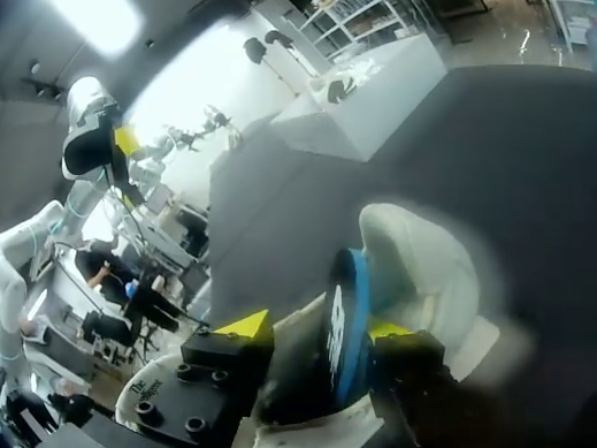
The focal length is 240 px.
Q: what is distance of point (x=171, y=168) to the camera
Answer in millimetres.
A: 4014 mm
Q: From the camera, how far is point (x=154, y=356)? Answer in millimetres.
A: 2572 mm
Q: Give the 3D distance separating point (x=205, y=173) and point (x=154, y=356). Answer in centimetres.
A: 324.2 cm
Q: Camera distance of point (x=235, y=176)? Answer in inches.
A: 41.6 in
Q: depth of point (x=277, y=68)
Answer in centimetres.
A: 399.0 cm
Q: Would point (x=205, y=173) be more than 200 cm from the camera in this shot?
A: yes
